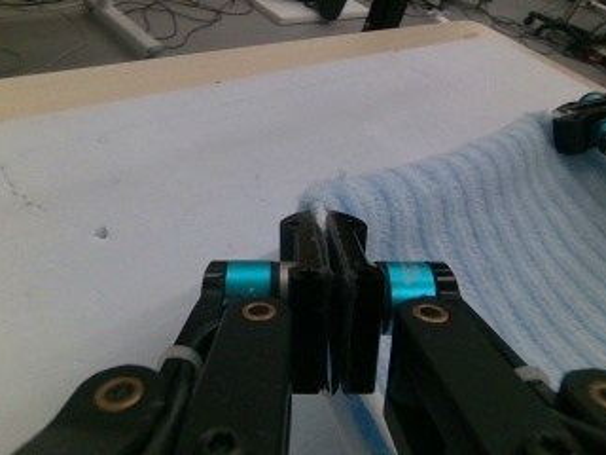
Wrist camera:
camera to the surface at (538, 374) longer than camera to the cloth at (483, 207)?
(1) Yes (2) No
2

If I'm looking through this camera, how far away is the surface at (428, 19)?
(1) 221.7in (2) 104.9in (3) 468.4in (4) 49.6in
2

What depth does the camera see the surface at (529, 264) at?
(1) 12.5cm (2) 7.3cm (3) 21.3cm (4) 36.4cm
3

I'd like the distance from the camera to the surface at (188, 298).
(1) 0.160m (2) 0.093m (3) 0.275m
1

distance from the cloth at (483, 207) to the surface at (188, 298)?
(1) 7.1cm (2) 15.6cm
2

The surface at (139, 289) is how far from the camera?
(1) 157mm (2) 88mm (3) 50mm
1

